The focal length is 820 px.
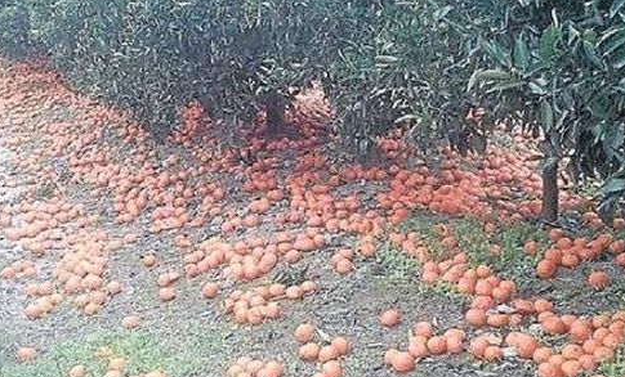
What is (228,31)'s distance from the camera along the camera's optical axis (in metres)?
5.12

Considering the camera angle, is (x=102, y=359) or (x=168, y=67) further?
(x=168, y=67)

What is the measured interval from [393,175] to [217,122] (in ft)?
4.91

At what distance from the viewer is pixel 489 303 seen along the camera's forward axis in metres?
3.31

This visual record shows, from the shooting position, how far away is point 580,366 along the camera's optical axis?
9.16 feet

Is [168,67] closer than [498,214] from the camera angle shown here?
No

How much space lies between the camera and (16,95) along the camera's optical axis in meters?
10.1

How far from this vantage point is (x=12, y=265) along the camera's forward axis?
4772 millimetres

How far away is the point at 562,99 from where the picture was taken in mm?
2806

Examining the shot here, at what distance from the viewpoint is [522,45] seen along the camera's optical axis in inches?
112

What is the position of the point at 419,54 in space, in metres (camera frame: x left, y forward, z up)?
(-0.48, 3.67, 0.60)

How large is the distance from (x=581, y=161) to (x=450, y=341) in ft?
2.77

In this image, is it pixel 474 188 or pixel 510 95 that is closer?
pixel 510 95

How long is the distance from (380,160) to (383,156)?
0.18 feet

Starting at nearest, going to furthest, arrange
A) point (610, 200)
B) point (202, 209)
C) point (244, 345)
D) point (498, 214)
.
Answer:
1. point (610, 200)
2. point (244, 345)
3. point (498, 214)
4. point (202, 209)

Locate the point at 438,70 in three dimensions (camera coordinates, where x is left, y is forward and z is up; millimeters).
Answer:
(-547, 3527, 514)

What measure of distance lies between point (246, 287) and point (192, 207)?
1396 mm

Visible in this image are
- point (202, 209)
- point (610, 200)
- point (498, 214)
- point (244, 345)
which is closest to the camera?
point (610, 200)

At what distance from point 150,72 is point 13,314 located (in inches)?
78.3

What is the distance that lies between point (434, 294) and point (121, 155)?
3875 millimetres

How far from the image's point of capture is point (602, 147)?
2.94m

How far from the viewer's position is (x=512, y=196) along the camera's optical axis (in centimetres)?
471

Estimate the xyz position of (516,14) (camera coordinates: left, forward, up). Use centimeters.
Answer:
(-78, 311, 67)
